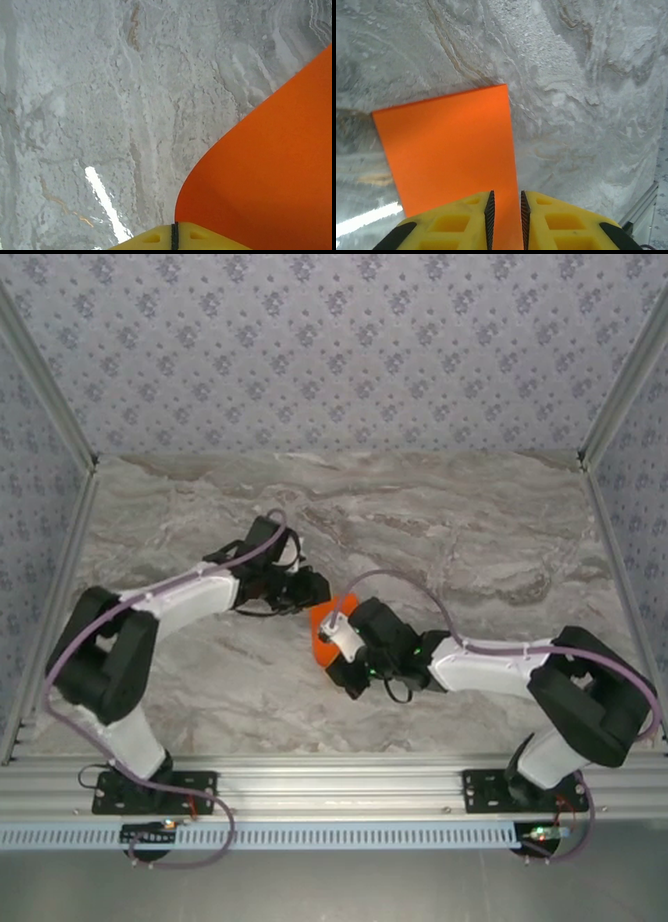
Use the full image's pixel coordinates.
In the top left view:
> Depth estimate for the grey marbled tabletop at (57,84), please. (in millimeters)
about 175 mm
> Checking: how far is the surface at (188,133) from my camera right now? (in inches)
about 6 in
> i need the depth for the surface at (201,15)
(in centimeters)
about 16 cm
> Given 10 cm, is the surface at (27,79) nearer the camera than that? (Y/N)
N
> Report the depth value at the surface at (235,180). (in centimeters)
about 12 cm
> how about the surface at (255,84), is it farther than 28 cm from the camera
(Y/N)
N
